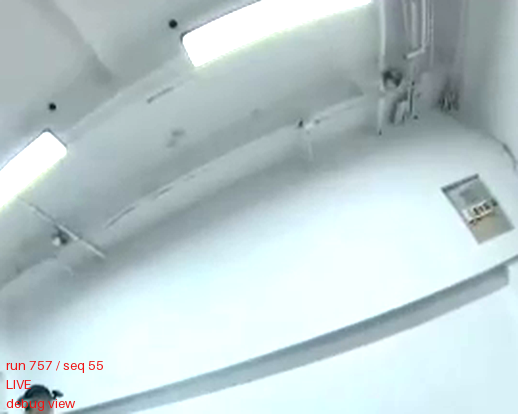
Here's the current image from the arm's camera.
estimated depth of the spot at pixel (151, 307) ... 241 cm.
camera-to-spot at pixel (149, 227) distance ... 292 cm.
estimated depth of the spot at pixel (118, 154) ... 246 cm.
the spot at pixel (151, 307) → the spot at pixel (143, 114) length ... 166 cm.
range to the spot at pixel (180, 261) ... 264 cm.
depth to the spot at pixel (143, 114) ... 234 cm.
